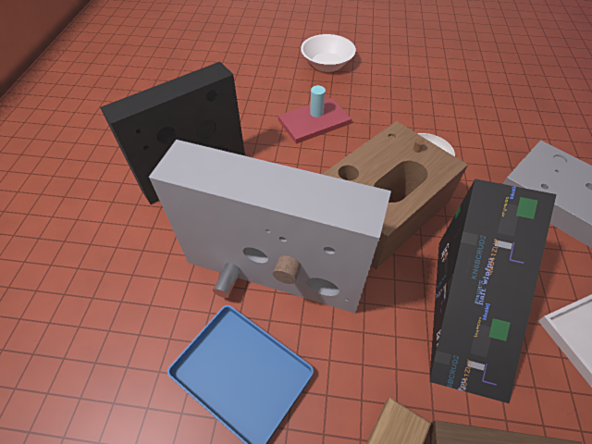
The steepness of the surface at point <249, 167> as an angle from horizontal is 0 degrees.
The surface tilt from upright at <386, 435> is 90 degrees.
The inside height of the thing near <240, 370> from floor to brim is 11 millimeters.
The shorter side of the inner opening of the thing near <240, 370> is 83 millimeters.
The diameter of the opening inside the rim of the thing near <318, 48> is 85 millimeters.
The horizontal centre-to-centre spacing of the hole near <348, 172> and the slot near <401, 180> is 58 millimeters.
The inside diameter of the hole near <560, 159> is 17 millimeters.
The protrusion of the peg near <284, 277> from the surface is 17 millimeters.
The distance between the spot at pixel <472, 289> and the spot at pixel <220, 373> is 252 millimeters.
